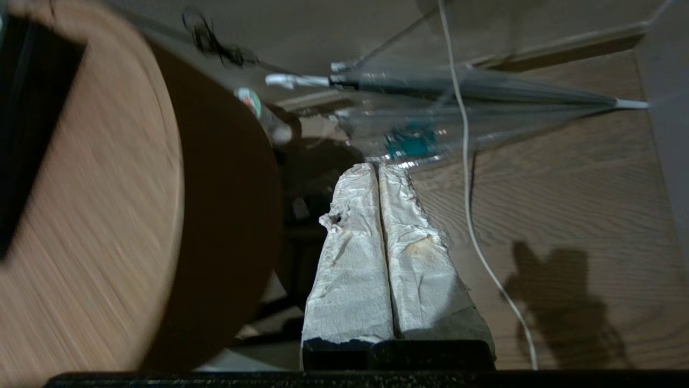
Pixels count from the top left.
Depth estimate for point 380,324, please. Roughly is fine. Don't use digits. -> Three inches
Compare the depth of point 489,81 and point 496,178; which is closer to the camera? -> Point 489,81
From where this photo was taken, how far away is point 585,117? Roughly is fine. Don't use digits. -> Twenty-eight inches
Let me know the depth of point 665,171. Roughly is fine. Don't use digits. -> Twenty-six inches
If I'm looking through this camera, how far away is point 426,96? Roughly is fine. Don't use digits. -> Twenty-five inches
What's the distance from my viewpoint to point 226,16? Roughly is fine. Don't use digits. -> Twenty inches
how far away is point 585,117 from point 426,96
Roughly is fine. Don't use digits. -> Fourteen inches
